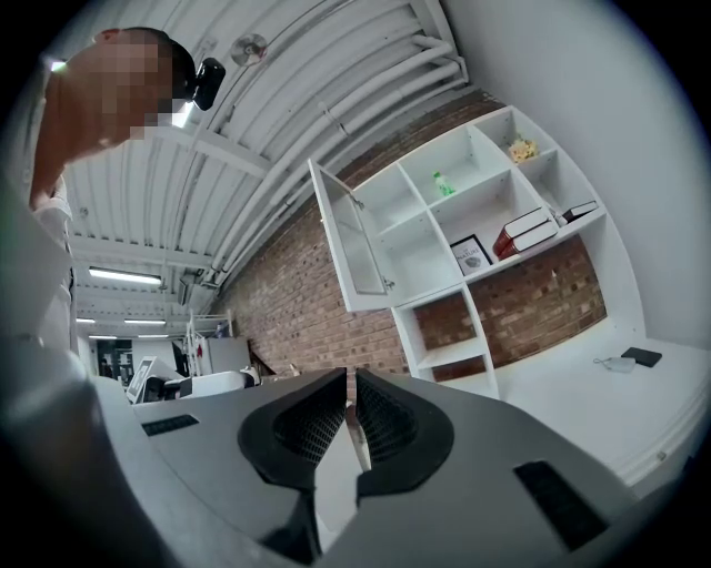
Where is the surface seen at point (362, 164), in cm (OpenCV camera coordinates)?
(7.7, -99.1, 120.5)

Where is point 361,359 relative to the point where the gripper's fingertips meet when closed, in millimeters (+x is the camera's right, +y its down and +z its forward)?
(62, 449, 962)

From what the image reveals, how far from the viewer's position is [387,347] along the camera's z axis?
3.215ft

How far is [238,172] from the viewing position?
1299mm

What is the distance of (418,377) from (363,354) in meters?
0.523

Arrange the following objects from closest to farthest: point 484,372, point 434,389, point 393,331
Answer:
1. point 434,389
2. point 484,372
3. point 393,331

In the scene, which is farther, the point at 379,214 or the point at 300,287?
the point at 300,287

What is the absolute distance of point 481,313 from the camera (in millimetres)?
715

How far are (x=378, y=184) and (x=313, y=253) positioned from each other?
2.631 ft

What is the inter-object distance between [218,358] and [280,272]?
1.280m

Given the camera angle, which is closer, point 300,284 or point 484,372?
point 484,372

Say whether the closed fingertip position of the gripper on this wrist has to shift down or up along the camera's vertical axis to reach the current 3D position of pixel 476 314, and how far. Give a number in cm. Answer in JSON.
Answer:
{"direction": "down", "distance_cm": 4.8}

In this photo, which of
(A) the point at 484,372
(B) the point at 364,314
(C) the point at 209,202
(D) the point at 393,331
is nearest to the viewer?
(A) the point at 484,372

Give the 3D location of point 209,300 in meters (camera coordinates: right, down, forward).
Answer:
(-3.026, 0.313, 2.892)

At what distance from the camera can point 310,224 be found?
1.466m

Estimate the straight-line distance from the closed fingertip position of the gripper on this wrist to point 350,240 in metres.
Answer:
0.514

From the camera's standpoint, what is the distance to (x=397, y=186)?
841mm

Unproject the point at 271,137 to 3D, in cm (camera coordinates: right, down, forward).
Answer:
(-71.9, -130.7, 110.3)

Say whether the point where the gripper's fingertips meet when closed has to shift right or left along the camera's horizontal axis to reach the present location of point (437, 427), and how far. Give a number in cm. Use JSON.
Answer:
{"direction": "right", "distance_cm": 3.7}

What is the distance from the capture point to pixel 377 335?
1.023m

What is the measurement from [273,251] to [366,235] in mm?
1437

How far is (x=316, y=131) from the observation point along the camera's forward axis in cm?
91.6

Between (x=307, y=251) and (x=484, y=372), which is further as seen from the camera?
(x=307, y=251)

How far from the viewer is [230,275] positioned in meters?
2.530

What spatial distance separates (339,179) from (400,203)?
0.733 meters

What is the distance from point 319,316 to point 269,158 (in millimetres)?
1583

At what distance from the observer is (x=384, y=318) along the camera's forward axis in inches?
39.53
